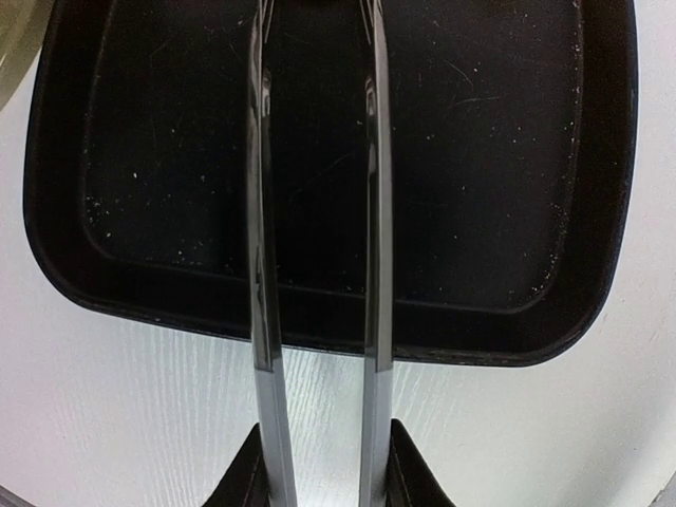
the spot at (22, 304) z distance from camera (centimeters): 14.5
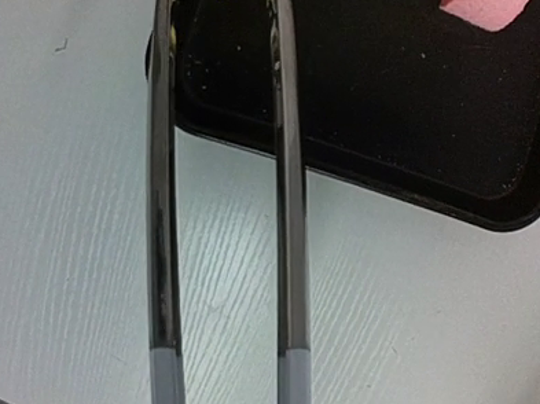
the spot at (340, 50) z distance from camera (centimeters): 24.9
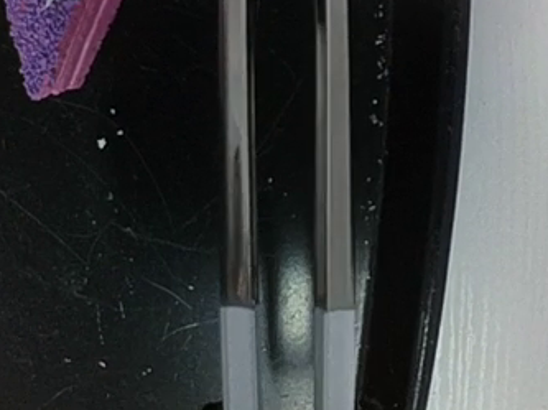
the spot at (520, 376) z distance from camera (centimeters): 17.2
